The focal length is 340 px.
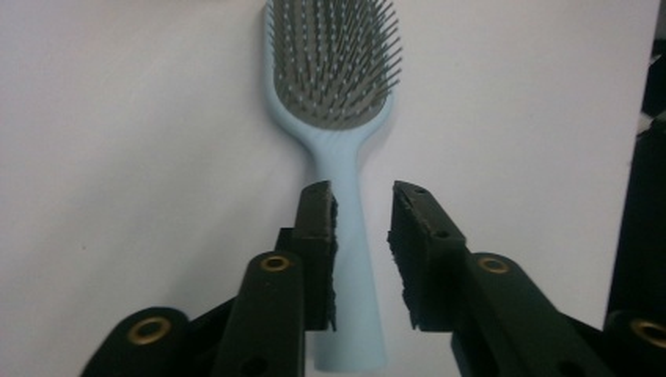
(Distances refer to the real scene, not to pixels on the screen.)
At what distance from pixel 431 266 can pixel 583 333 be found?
0.03 metres

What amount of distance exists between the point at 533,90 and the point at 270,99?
17.5 cm

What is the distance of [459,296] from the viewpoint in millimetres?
71

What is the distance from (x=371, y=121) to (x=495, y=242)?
3.72 inches

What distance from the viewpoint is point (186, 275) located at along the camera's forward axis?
156mm

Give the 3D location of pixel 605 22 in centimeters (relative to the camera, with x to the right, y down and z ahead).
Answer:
(21.1, -12.7, 25.9)

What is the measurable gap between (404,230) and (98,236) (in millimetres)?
143

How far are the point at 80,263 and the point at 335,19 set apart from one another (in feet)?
0.58

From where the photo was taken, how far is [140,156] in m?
0.17

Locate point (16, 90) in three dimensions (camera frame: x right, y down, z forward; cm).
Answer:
(-16.2, -5.0, 17.4)

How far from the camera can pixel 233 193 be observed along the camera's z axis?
0.567ft

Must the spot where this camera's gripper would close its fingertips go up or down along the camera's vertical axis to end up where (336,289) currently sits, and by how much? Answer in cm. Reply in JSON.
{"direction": "down", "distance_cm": 3.5}

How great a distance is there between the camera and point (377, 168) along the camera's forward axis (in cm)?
18.9

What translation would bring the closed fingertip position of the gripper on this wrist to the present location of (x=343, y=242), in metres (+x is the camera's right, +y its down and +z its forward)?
(-0.006, 0.017, 0.036)

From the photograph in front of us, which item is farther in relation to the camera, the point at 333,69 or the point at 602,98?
the point at 602,98

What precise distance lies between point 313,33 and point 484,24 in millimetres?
133

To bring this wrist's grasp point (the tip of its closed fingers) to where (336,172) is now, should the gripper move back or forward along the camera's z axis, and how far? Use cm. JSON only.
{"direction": "forward", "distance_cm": 5.6}

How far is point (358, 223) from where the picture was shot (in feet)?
0.52

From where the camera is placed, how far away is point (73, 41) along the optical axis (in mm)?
189

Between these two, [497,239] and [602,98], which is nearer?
[497,239]

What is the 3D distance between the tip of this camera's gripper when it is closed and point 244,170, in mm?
88

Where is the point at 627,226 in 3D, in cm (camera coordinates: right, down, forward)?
(19.6, 2.6, 22.4)

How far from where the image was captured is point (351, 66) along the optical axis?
18.6 cm

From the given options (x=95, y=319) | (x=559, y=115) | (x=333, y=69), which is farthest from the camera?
(x=559, y=115)

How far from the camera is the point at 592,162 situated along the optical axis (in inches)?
8.42

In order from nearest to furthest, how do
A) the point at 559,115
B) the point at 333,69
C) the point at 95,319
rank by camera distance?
1. the point at 95,319
2. the point at 333,69
3. the point at 559,115
